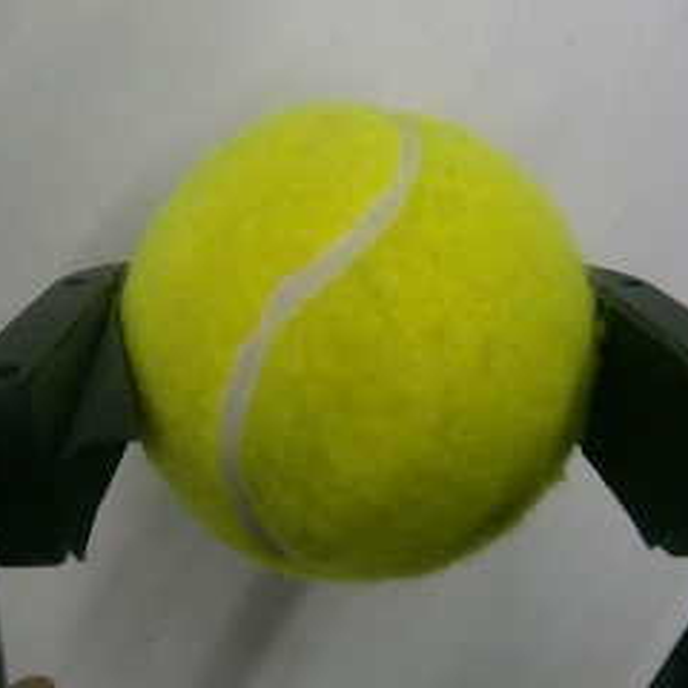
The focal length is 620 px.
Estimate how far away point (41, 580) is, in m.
0.13
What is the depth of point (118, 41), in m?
0.11
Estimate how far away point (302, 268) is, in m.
0.06
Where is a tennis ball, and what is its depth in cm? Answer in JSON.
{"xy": [356, 299], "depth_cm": 6.1}
